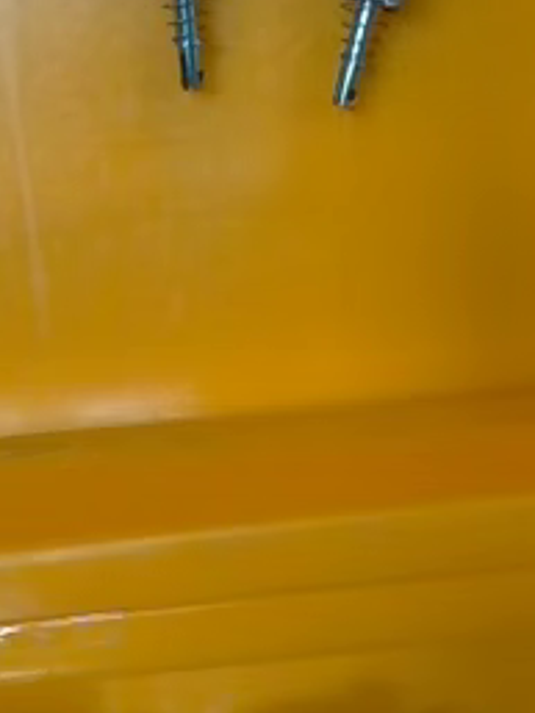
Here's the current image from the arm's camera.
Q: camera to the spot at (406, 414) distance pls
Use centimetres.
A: I'd say 26.4 centimetres.
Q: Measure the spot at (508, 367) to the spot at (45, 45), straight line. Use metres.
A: I get 0.131 metres.
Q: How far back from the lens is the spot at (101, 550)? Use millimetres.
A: It's about 213 millimetres away.
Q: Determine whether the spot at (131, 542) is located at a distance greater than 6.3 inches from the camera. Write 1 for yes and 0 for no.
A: 1
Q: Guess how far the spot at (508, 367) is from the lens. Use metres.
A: That's 0.270 metres.
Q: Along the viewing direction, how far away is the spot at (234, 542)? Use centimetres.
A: I'd say 21.3 centimetres.
